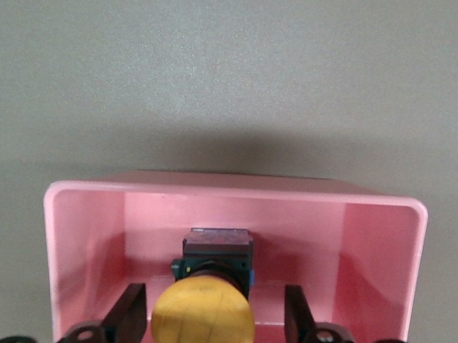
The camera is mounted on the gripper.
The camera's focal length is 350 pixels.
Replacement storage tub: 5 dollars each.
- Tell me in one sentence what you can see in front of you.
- A pink rectangular bin sits on a plain grey surface, with a round yellow object and a dark piece with a flat top at its middle, and black gripper fingers at the bottom edge.
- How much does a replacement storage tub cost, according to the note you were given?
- 5 dollars each
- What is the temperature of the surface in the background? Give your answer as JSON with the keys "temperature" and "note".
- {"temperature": null, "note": "I can't tell the temperature from a photo."}
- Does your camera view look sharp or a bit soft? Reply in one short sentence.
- The picture looks a bit soft and grainy.
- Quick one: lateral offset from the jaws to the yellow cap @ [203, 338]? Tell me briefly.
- 0.3 centimetres to the left, more or less.
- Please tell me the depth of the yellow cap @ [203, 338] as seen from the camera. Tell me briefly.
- It's about 12.6 centimetres away.
